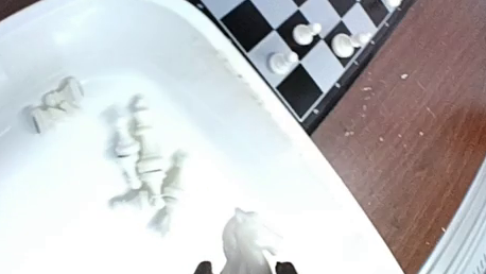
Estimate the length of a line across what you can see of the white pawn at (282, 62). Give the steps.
Actual size ≈ 2.1 cm
Edges: (268, 65), (296, 61)
Size in the image = √((296 - 268)² + (65 - 61)²) = 28 px
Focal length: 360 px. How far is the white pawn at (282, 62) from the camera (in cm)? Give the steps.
Depth = focal length × actual size / size in the image = 360 × 2.1 / 28 = 27.0 cm
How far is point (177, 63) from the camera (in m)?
0.203
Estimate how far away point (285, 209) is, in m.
0.243
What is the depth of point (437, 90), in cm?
37.0
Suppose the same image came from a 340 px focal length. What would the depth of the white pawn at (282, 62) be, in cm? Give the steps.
Depth = focal length × actual size / size in the image = 340 × 2.1 / 28 = 25.5 cm
